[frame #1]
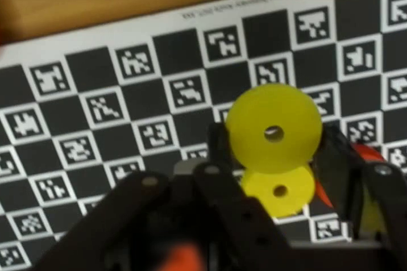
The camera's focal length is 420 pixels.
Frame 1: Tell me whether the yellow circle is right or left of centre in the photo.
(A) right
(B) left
(A)
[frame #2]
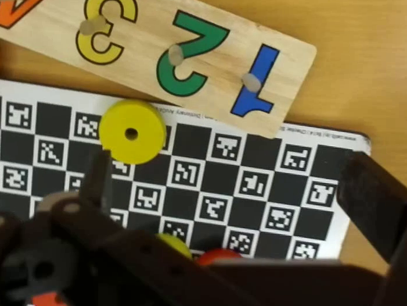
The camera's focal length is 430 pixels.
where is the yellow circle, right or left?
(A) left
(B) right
(A)
